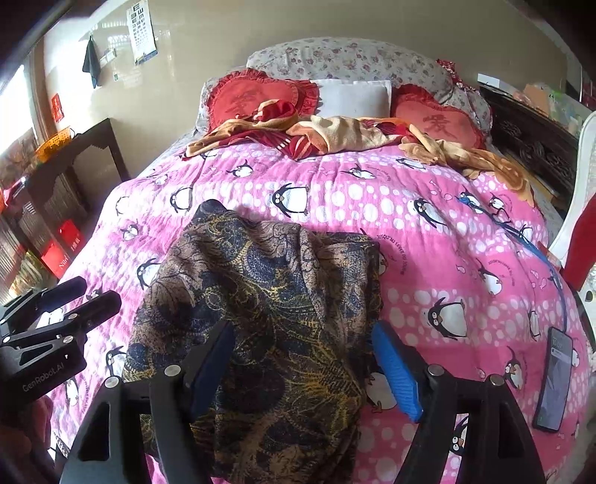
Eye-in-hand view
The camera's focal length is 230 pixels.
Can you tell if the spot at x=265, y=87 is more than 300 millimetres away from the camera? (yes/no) Yes.
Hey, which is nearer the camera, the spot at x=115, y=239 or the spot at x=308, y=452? The spot at x=308, y=452.
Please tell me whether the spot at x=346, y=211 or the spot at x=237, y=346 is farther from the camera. The spot at x=346, y=211.
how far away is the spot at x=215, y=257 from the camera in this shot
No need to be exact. 225 millimetres.
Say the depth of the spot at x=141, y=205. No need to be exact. 343 millimetres.
